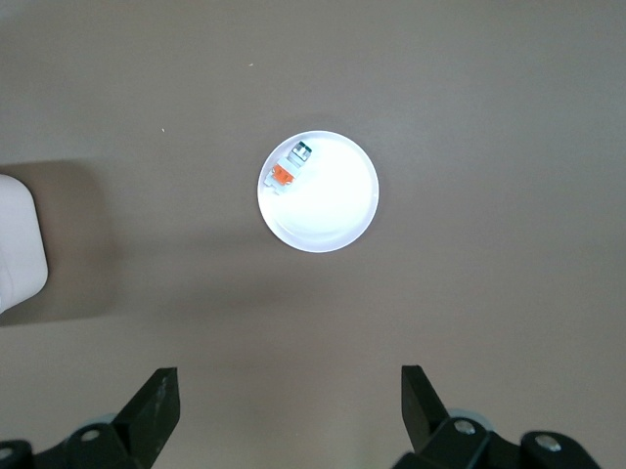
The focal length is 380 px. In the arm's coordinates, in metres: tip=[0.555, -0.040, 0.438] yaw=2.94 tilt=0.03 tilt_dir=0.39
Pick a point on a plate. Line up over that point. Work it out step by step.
Plate: at (333, 209)
Going straight down, the gripper lands at: (312, 236)
Gap right in the image: about 0.032 m
Gap up in the image: about 0.042 m
Image right, in the arm's axes = (cos(yaw), sin(yaw)) = (cos(2.94), sin(2.94)) = (-0.980, 0.200)
Image up, in the arm's axes = (-sin(yaw), cos(yaw)) = (-0.200, -0.980)
Move = gap right * image right + gap up * image up = 0.032 * (-0.980, 0.200) + 0.042 * (-0.200, -0.980) = (-0.040, -0.035) m
New position = tip + move = (0.555, -0.040) + (-0.040, -0.035) = (0.515, -0.075) m
Distance to move = sqrt((-0.040)^2 + (-0.035)^2) = 0.053 m
Lined up before the move (within 0.02 m)? 0.053 >= 0.02, so no
